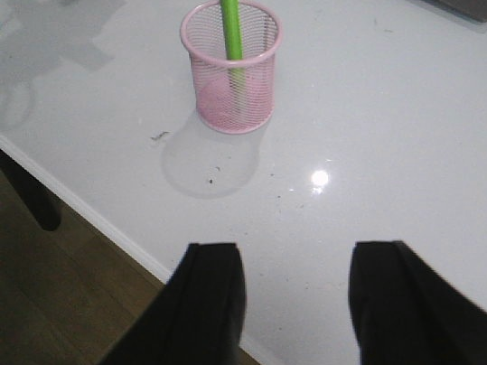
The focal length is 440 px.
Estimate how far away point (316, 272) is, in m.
0.372
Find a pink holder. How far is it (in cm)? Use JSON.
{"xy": [233, 89], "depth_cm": 39.9}
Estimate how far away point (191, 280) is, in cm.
9.7
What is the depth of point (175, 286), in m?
0.095
